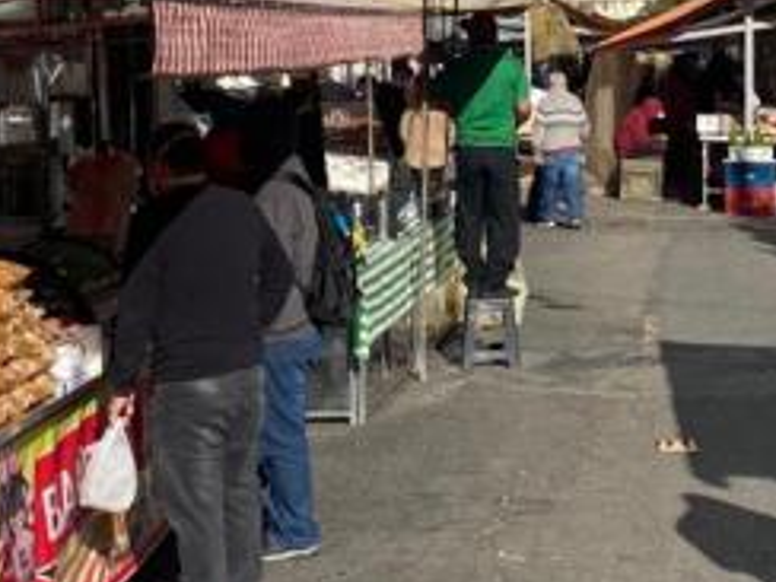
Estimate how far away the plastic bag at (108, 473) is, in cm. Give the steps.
Edge pixels: (114, 416), (114, 518)
Physical size ≈ 36.4 cm
Size in the image = 518 - 416 = 102 px
Focal length ≈ 1960 px
Distance = focal length · physical size / size in the image = 1960 · 36.4 / 102 = 699.5 cm
